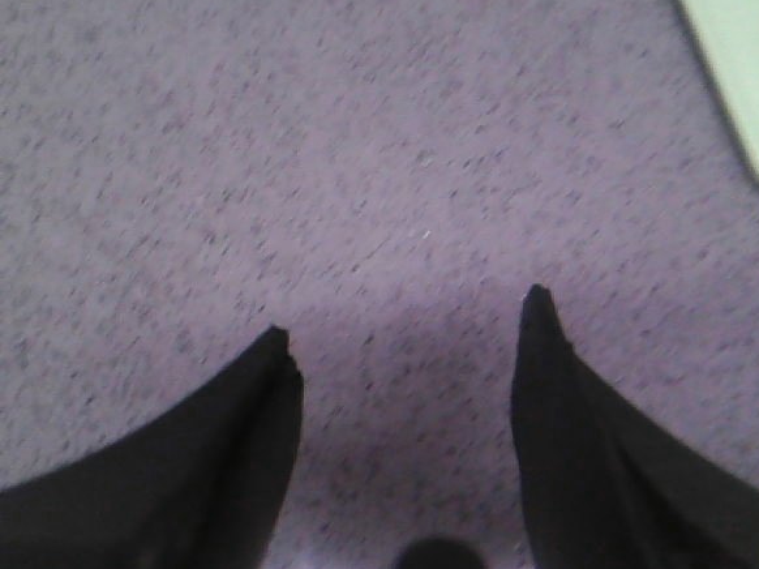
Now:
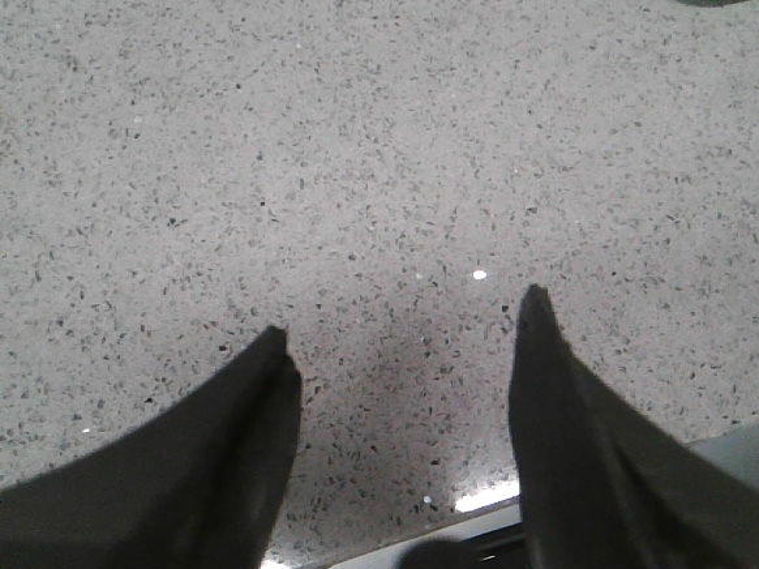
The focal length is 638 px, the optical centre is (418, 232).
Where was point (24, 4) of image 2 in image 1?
[173, 174]
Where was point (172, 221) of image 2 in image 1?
hidden
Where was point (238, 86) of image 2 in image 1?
[353, 270]
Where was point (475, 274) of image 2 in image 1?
hidden
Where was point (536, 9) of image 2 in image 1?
[646, 212]
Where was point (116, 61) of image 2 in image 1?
[248, 237]
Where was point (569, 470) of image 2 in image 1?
on the gripper
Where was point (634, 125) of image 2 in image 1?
[740, 348]
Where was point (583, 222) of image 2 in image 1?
hidden
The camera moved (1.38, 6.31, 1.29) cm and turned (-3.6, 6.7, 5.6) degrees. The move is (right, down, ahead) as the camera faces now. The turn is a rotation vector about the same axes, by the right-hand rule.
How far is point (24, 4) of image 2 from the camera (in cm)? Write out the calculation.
Match in image 1: (173, 174)
Lens distortion: small
With the camera's turn undone = (173, 174) rotated by (3.6, -6.7, -5.6) degrees = (74, 159)
Parallax in y = 159 − 4 = 155 px
Pixels from centre = 159 − 232 = -73 px
Depth = (focal length × move down − pixels from centre × move ahead) / parallax = (638 × 6.31 − (-73) × 1.29) / 155 = (4025.78 − (-94.17)) / 155 = 4119.95 / 155 = 26.6 cm
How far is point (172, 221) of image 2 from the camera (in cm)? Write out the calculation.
Match in image 1: hidden, so can't triangulate
Estimated depth ≈ 24.1 cm
